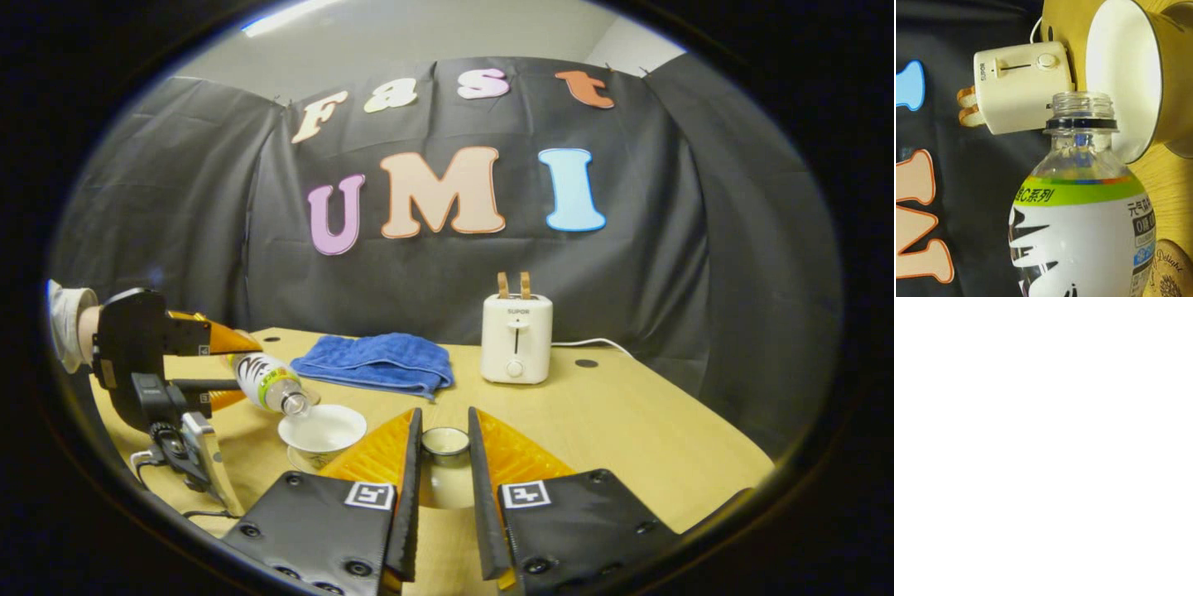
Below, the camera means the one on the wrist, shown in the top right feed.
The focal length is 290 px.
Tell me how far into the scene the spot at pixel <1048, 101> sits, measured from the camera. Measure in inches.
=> About 17.4 in.
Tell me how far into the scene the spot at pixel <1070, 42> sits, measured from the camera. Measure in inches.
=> About 17.6 in.
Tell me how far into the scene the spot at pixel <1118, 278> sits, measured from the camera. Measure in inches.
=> About 3.1 in.
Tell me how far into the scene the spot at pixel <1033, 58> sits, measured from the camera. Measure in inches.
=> About 16.9 in.
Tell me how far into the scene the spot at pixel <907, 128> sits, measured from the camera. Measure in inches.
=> About 27.5 in.
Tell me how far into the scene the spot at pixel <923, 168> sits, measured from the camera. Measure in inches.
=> About 26.8 in.
